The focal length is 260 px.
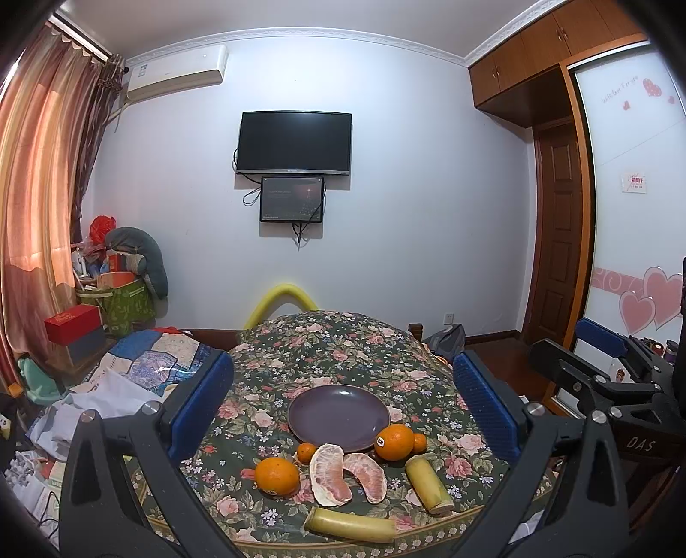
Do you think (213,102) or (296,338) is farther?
(213,102)

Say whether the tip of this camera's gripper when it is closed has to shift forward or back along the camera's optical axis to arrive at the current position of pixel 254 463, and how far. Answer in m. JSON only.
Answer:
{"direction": "forward", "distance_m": 0.186}

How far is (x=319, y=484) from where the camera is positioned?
281mm

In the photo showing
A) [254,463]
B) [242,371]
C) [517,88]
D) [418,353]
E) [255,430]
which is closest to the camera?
[254,463]

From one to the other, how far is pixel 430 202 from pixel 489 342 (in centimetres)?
139.1

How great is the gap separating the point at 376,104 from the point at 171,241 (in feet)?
5.634

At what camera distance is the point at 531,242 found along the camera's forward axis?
1.972 meters

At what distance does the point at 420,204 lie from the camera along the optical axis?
1.769 metres

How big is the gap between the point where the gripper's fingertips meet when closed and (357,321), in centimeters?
84.4

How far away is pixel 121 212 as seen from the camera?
4.605ft

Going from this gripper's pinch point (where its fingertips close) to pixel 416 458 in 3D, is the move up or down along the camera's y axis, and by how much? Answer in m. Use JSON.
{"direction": "down", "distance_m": 0.242}

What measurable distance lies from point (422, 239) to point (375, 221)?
1.225ft

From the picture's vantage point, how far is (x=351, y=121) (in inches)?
62.22

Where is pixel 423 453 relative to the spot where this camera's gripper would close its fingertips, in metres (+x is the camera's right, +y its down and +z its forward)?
(0.139, 0.271, 0.236)

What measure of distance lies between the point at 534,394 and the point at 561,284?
3.147 feet

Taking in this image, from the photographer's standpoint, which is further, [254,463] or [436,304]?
[436,304]

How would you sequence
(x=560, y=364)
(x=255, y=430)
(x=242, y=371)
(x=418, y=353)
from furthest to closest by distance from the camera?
(x=418, y=353)
(x=242, y=371)
(x=255, y=430)
(x=560, y=364)

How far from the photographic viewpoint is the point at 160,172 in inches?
55.98

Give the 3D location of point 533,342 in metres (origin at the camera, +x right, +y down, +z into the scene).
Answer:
(1.751, 0.602, 1.917)

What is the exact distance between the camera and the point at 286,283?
1722 millimetres

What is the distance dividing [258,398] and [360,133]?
1688 mm

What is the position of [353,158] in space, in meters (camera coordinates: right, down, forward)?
(0.067, -0.789, 1.635)

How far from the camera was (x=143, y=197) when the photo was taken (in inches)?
56.19

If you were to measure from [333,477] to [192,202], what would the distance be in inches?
69.15

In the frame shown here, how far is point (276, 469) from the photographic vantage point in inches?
10.92

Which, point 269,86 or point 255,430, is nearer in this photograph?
point 255,430

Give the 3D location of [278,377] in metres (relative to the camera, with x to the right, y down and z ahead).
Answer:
(-0.165, 0.258, 0.626)
